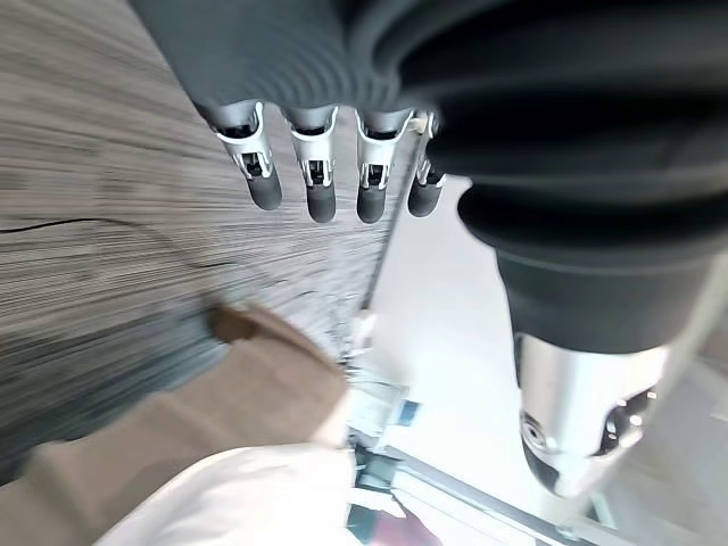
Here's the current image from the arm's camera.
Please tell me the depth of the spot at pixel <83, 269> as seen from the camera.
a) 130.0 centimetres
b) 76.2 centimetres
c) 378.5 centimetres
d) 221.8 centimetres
b
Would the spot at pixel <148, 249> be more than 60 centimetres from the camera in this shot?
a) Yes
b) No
a
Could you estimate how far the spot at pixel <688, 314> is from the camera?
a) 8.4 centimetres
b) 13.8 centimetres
a
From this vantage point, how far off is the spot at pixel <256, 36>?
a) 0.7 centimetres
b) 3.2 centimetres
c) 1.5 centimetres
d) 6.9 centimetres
d
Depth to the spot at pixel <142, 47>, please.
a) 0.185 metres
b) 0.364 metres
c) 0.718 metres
c
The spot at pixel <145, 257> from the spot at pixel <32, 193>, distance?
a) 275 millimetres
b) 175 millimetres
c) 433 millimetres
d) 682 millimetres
a
